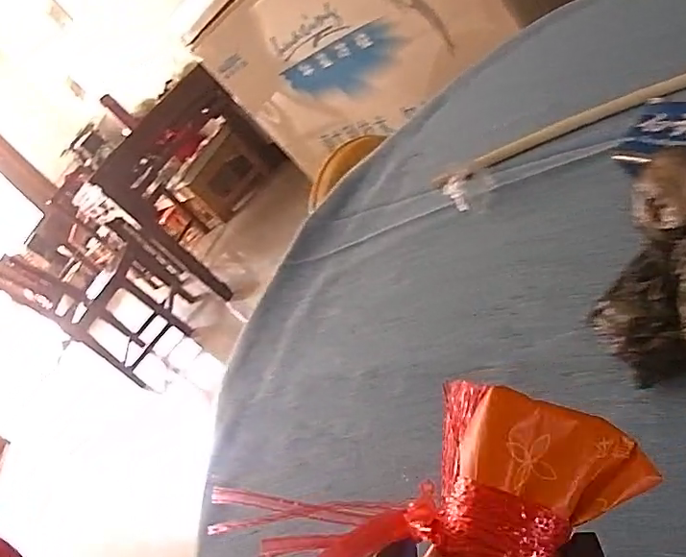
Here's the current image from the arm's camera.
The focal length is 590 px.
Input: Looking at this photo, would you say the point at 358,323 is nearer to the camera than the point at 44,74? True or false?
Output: true
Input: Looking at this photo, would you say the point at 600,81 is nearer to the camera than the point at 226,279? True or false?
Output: true
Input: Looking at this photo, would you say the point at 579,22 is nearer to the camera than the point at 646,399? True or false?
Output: false
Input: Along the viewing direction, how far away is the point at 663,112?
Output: 25.1 cm
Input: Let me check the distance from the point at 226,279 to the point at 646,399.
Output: 258.5 cm
